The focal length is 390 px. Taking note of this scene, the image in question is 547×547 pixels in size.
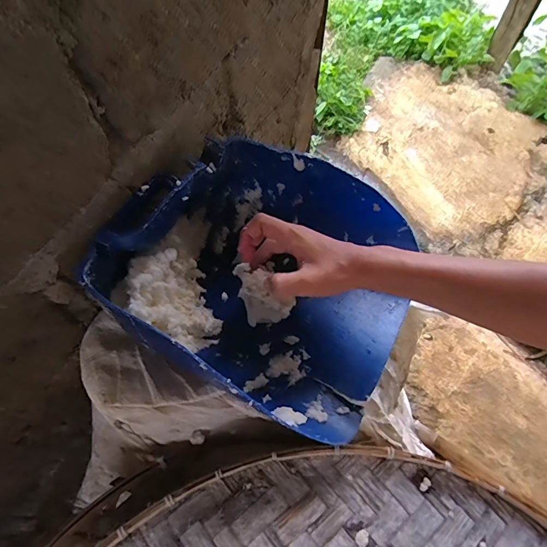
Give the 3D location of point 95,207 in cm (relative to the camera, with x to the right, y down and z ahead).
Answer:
(-19.1, -7.1, 42.1)

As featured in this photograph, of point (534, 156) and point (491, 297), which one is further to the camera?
point (534, 156)

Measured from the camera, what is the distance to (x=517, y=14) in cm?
135.5

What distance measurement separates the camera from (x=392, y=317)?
0.496 meters

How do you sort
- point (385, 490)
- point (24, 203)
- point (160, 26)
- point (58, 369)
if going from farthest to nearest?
point (58, 369)
point (385, 490)
point (160, 26)
point (24, 203)

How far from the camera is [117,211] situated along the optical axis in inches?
18.04

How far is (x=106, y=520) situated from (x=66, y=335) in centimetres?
22.1

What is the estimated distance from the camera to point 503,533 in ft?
1.358

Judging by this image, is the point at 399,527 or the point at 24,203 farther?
the point at 399,527

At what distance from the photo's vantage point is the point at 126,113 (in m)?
0.399

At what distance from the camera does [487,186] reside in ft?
4.483

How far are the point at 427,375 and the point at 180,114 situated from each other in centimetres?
95.3

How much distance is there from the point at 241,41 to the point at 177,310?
14.05 inches

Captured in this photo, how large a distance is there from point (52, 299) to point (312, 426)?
31.5 centimetres

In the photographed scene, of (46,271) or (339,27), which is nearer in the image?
(46,271)

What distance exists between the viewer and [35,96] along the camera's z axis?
305mm

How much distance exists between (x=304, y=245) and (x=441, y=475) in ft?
0.988

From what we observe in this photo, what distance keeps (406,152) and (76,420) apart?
135.1 cm

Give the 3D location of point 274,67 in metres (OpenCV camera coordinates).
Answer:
(0.001, -0.330, 0.625)

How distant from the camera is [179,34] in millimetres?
409

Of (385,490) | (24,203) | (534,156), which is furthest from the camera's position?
(534,156)

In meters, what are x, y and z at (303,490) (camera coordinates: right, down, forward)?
(0.032, 0.236, 0.424)

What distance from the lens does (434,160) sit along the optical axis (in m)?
1.428
